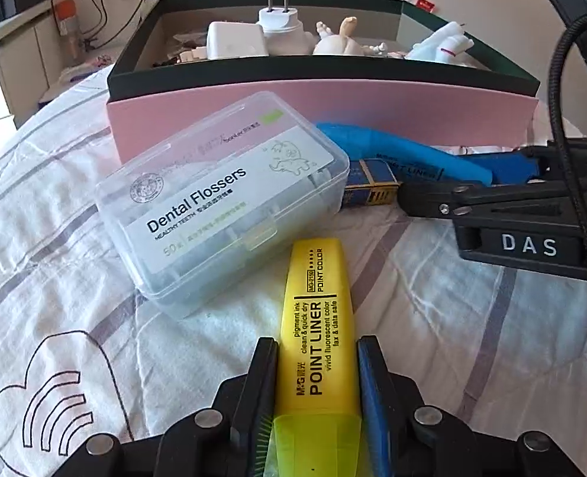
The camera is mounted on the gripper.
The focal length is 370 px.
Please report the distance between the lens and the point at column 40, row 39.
828 mm

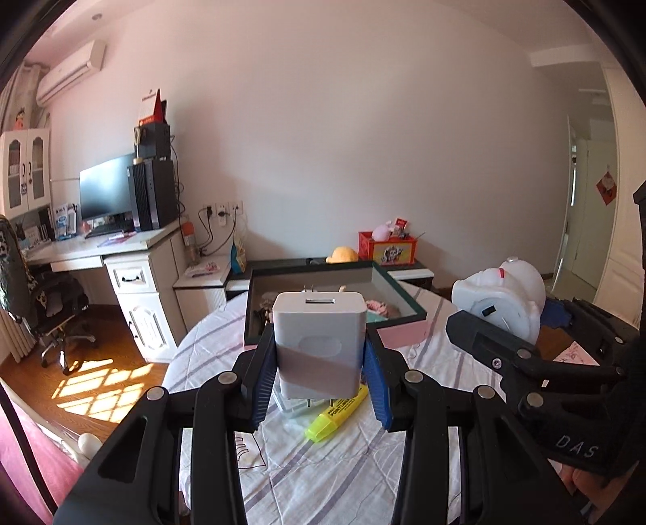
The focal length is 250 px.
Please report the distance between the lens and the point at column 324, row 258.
1551 mm

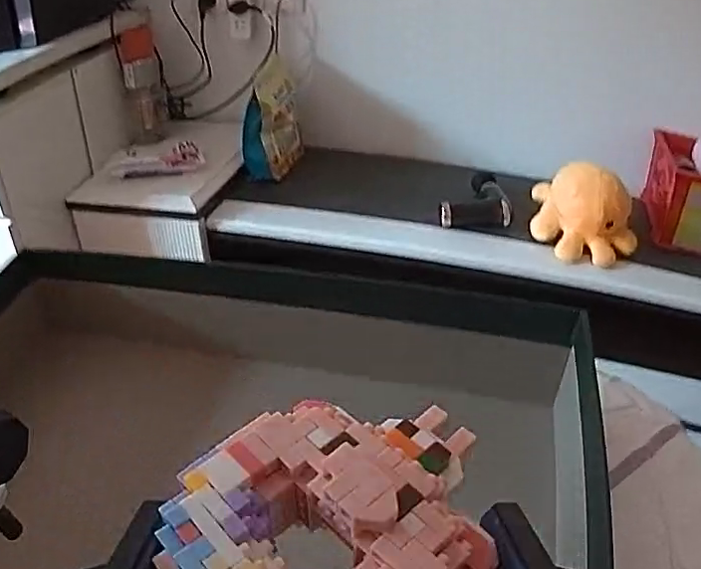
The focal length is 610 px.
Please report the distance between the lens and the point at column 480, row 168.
1272 mm

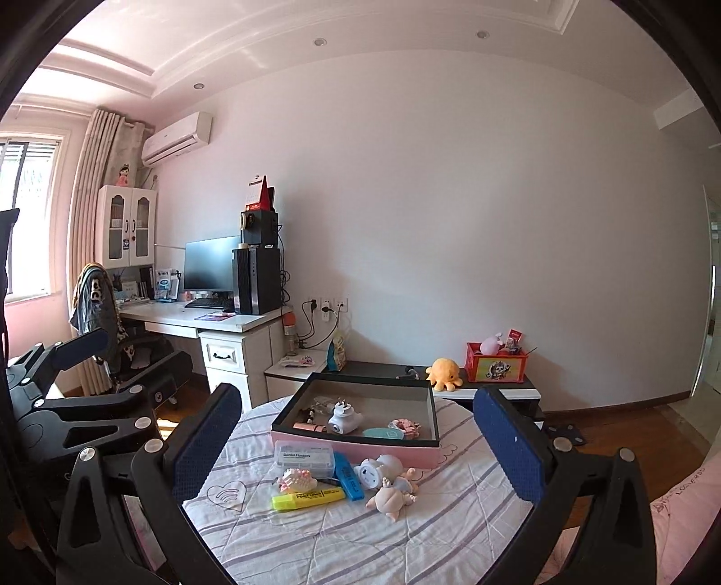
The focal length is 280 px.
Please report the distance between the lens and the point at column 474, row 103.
1299 mm

